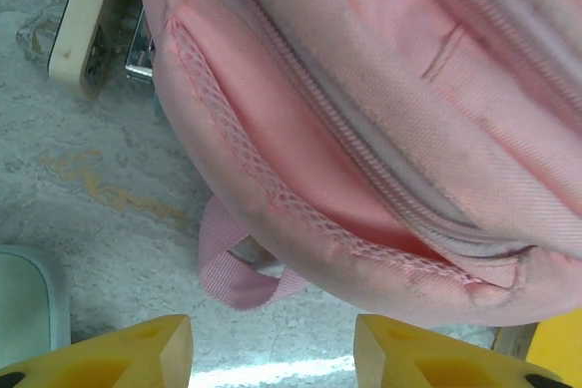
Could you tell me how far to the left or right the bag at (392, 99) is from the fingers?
Right by 2.8 cm.

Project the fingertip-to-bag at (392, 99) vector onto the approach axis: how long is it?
Approximately 2.5 cm.

